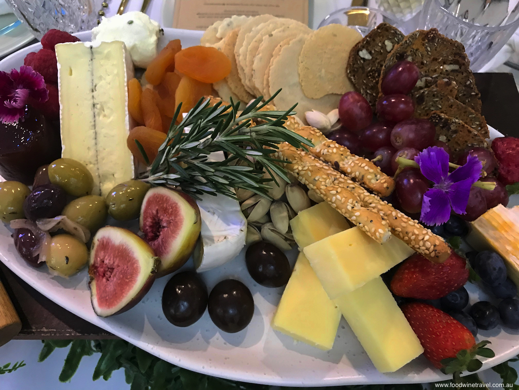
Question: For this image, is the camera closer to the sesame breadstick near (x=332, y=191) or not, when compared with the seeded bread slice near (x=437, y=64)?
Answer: Yes

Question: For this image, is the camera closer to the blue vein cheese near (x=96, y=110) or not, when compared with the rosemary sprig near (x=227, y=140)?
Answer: No

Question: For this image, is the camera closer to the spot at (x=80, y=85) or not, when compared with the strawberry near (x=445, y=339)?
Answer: No

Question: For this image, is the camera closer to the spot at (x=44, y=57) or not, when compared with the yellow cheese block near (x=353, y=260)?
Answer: No

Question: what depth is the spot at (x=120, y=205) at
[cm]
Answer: 21.5 cm

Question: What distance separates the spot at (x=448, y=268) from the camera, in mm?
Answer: 205 mm

